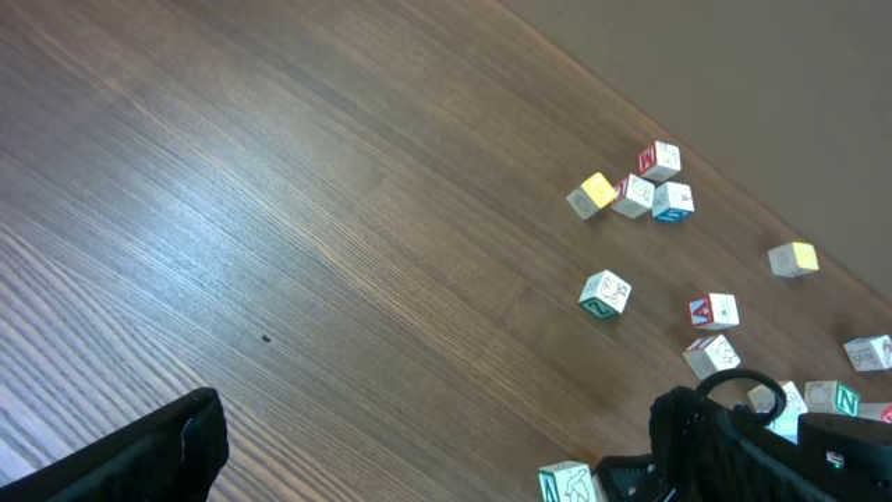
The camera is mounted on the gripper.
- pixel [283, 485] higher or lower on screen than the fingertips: Lower.
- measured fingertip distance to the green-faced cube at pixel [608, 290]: 34.2 centimeters.
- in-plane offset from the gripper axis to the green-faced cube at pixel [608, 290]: Right 14.5 centimeters and down 13.7 centimeters.
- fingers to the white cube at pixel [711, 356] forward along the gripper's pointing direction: 25.8 centimeters.
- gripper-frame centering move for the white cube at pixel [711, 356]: Right 24.4 centimeters and down 19.5 centimeters.
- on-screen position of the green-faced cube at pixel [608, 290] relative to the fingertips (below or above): Above.
